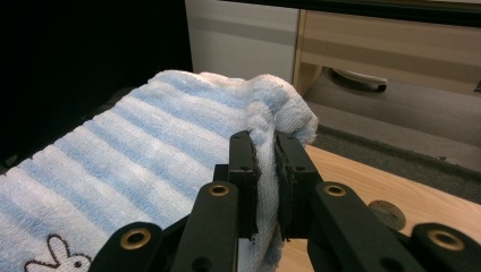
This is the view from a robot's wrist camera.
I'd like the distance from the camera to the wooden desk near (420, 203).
Its depth is about 354 millimeters.
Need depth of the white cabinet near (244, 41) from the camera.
Close to 1414 millimeters.
